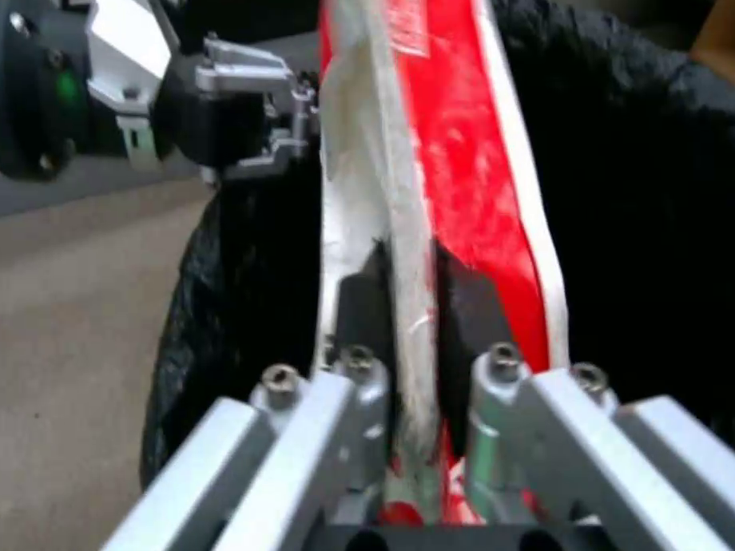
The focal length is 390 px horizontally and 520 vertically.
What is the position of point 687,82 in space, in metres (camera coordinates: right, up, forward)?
(0.120, 0.054, 0.142)

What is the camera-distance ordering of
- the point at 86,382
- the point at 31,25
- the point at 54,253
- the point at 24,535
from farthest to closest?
the point at 54,253, the point at 86,382, the point at 24,535, the point at 31,25

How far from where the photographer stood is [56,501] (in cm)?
45.0

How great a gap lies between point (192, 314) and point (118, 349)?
1.453ft

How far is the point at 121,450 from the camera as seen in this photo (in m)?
0.480

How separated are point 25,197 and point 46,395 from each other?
11.52 inches

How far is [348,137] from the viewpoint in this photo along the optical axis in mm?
137

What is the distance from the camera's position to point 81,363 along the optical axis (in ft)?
1.761

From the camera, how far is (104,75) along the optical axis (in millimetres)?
175

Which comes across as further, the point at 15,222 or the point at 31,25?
the point at 15,222

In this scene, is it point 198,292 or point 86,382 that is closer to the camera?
point 198,292

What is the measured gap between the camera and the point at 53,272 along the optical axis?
612 mm

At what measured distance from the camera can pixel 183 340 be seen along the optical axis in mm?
193

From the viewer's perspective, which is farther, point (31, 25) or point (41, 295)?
point (41, 295)

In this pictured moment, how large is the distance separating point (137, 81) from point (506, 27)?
17.8 cm

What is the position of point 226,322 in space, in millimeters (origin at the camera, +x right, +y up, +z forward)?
(-78, -19, 217)

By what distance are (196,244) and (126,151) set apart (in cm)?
4.7

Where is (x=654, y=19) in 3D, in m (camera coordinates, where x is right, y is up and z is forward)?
(0.867, 0.580, 1.143)

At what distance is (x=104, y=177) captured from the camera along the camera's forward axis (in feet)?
2.202

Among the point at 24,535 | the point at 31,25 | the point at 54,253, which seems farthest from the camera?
the point at 54,253

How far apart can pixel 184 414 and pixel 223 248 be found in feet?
0.219

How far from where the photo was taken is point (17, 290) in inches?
23.35

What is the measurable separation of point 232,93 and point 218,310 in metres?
0.086
